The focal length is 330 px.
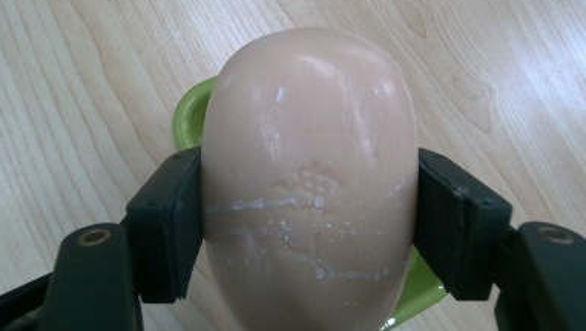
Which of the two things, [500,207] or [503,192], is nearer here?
[500,207]

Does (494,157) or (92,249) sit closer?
(92,249)

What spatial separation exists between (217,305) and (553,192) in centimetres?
20.0

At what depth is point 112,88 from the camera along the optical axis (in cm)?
16.9

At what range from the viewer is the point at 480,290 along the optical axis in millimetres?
76

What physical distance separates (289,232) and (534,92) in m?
0.20

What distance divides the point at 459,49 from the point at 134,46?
0.611 feet

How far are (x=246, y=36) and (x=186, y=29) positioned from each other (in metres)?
0.03

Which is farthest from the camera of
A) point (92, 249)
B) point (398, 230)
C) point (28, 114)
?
point (28, 114)

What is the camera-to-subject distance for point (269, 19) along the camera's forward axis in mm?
186

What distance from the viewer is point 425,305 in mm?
142

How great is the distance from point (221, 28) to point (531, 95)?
18.8 cm

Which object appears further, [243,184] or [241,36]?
[241,36]

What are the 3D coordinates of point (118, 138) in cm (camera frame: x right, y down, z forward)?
(-8.9, -1.4, 16.6)

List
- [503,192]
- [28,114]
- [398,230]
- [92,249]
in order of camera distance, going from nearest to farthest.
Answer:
[92,249], [398,230], [28,114], [503,192]

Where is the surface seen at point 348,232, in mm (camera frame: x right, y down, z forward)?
(14, 16, 81)

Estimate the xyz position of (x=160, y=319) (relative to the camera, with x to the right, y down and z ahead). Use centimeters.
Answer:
(-6.4, 7.5, 15.9)

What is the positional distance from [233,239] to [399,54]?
0.16m

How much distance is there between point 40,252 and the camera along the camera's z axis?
6.12 inches

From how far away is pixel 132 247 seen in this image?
7.0cm

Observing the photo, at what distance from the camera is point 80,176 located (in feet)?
0.53

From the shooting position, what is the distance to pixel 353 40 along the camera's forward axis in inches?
3.38

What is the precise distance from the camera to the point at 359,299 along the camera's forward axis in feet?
0.28
